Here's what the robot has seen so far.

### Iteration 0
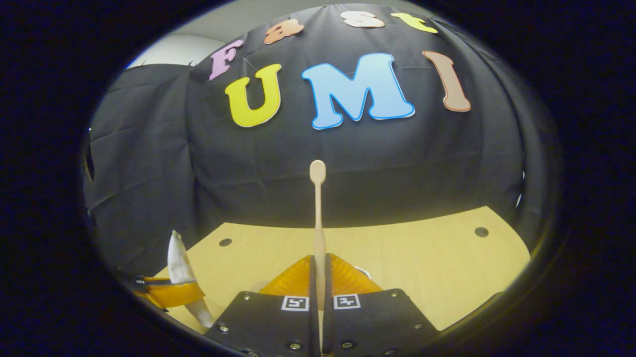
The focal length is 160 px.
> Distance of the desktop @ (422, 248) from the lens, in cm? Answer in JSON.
{"estimate_cm": 32.3}
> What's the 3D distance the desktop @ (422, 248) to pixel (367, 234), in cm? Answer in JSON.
{"estimate_cm": 17.9}
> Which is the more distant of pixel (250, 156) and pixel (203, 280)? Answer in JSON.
{"estimate": "pixel (250, 156)"}

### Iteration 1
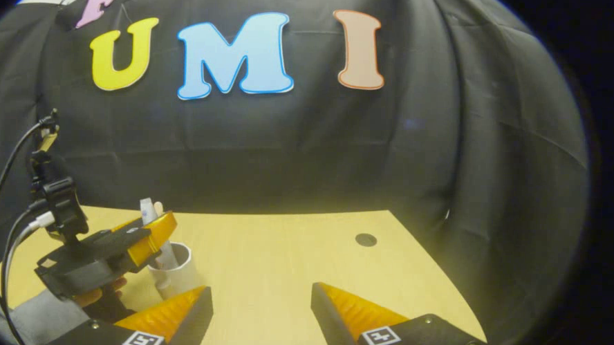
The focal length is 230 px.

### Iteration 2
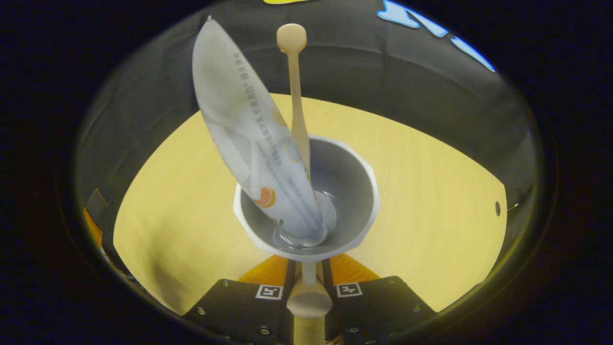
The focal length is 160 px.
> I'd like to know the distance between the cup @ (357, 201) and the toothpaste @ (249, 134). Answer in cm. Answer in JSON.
{"estimate_cm": 8.0}
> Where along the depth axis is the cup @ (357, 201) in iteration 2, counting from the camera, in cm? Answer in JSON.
{"estimate_cm": 9.7}
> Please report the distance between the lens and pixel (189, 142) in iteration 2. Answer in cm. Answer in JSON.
{"estimate_cm": 26.8}
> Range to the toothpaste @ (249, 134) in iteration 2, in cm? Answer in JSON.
{"estimate_cm": 4.8}
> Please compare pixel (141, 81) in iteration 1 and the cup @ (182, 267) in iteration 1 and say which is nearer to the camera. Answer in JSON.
{"estimate": "cup @ (182, 267) in iteration 1"}
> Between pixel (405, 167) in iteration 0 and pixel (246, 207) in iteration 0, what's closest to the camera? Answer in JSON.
{"estimate": "pixel (405, 167) in iteration 0"}
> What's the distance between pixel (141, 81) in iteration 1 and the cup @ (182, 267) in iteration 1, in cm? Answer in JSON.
{"estimate_cm": 68.1}
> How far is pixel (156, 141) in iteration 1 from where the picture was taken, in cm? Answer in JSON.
{"estimate_cm": 59.7}
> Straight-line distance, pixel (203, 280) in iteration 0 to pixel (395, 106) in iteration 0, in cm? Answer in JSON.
{"estimate_cm": 82.7}
